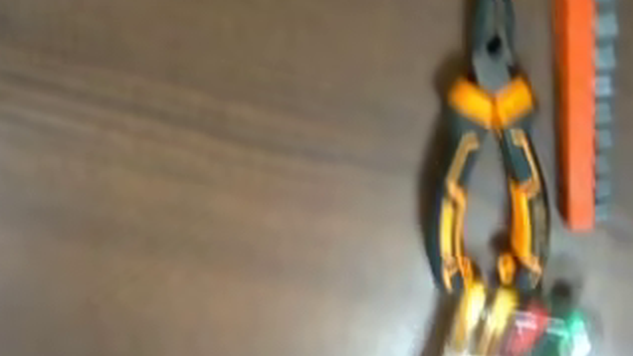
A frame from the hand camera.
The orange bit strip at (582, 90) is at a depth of 11 in.
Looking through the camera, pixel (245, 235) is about 13 in away.
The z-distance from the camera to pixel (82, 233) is 13 in.
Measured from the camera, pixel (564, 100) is 11 in away.
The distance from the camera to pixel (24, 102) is 12 in.
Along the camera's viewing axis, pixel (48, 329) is 14 in out.
